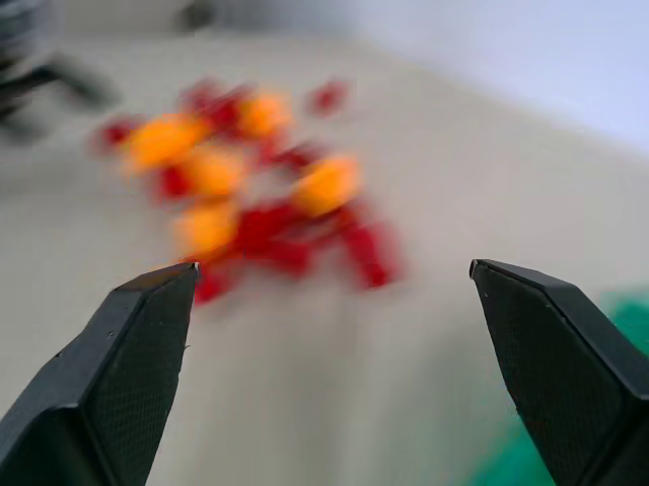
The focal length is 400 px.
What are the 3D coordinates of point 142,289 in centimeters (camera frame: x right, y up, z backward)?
(-3.4, -0.9, -7.5)

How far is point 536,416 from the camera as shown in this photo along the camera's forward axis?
7.4 centimetres

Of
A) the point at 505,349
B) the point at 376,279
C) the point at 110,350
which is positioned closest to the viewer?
the point at 110,350

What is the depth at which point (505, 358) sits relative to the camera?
0.086 meters

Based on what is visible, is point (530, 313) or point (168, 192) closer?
point (530, 313)

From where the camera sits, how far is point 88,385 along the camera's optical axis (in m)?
0.056

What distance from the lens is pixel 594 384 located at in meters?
0.061

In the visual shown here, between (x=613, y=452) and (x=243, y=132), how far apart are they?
407mm

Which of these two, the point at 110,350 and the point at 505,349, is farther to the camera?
the point at 505,349

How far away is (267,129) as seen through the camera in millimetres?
417

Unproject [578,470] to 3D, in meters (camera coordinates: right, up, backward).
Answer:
(0.042, -0.038, -0.065)

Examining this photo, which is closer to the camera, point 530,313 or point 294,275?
point 530,313

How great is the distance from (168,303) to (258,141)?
35.4cm

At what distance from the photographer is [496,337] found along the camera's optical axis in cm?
9.0

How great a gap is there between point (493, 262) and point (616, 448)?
4.6cm

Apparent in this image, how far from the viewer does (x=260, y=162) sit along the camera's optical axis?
1.322 ft

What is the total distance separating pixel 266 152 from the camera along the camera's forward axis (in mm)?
408

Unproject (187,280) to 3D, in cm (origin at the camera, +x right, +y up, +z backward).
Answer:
(-3.1, -0.9, -9.2)

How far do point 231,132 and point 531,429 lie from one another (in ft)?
1.302

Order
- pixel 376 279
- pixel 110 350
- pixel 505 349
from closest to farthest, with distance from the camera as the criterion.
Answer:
pixel 110 350 → pixel 505 349 → pixel 376 279

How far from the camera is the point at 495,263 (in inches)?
3.73
